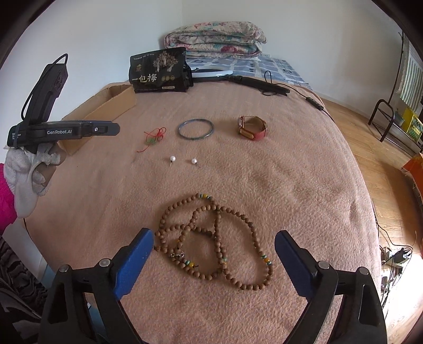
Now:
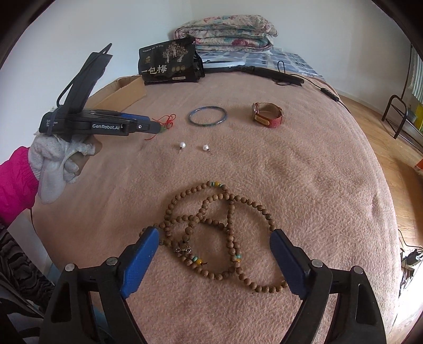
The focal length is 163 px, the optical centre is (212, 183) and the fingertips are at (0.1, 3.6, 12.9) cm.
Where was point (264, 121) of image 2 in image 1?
[248, 134]
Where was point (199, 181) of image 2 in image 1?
[189, 193]
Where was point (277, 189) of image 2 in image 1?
[259, 199]
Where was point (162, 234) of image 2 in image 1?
[157, 241]
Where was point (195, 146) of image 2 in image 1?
[184, 160]
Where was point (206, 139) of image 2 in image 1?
[195, 152]
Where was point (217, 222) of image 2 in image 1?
[205, 230]
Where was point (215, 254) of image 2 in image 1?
[205, 258]
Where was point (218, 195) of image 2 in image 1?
[206, 206]
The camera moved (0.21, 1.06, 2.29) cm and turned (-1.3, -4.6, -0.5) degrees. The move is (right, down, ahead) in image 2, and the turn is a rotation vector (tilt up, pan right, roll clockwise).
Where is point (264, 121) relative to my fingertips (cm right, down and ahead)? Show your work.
In image 1: (248, 134)
Lens distortion: small
Without the rotation = (248, 134) rotated by (1.3, 4.6, 0.5) degrees = (263, 129)
Shift in y = 129 - 121 = 8 px, too small to triangulate
Estimated depth ~ 24.4 cm
Right of the camera ~ 8.5 cm
Down from the camera ~ -10.3 cm
From the fingertips = (right, down, depth) - fingertips = (8.5, -10.3, 24.4) - (0.1, 3.6, 12.9) = (8.4, -13.9, 11.5) cm
Would closing now pinch that exact spot? no
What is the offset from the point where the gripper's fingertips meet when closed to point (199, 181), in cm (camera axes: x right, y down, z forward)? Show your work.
In image 1: (189, 193)
Lens distortion: small
Without the rotation = (189, 193) rotated by (1.3, 4.6, 0.5) degrees = (202, 189)
Shift in y = 189 - 181 = 8 px, too small to triangulate
Estimated depth ~ 19.7 cm
Right of the camera = (x - centre x) * depth / focal length = (199 - 212) * 19.7 / 163 = -1.6 cm
Down from the camera = (y - centre y) * depth / focal length = (181 - 183) * 19.7 / 163 = -0.2 cm
From the fingertips = (right, down, depth) - fingertips = (-1.6, -0.2, 19.7) - (0.1, 3.6, 12.9) = (-1.7, -3.8, 6.8) cm
Would closing now pinch that exact spot? no
